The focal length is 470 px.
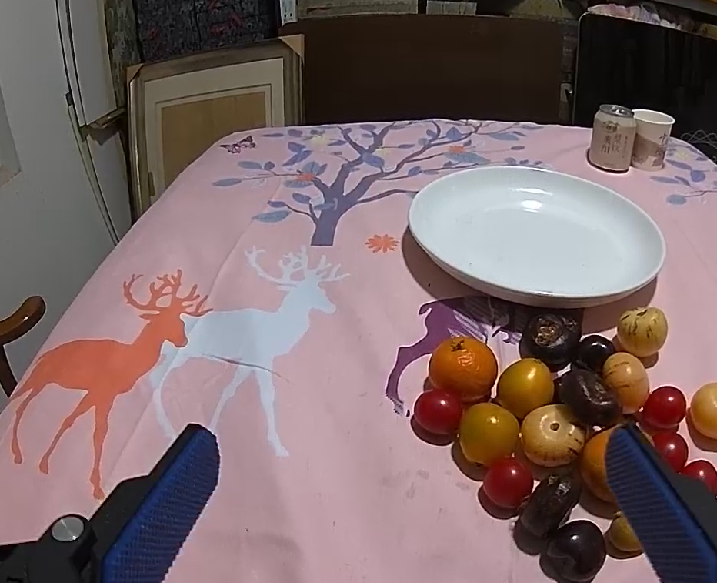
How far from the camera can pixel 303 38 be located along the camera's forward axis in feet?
4.424

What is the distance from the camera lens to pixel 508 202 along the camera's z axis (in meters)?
0.515

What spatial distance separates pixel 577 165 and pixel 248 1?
1.311 meters

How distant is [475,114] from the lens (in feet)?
4.638

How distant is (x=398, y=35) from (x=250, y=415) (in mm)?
1357

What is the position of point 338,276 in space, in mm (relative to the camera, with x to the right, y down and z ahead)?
(-19, -13, 435)

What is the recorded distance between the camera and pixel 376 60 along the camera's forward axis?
1.369 metres

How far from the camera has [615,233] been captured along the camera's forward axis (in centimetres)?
45.0

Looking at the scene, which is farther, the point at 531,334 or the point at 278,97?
the point at 278,97

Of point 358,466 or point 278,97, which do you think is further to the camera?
point 278,97

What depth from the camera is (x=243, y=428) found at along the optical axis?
29.9cm

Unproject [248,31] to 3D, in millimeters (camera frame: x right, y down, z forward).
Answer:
(-402, -890, 1433)

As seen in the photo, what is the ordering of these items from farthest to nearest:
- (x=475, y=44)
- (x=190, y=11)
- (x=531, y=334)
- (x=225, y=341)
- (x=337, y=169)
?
1. (x=190, y=11)
2. (x=475, y=44)
3. (x=337, y=169)
4. (x=225, y=341)
5. (x=531, y=334)

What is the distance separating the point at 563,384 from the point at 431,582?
0.446ft

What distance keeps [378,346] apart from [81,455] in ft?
0.779

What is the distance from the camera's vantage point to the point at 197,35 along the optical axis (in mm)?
1453

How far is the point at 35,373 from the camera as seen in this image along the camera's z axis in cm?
34.4
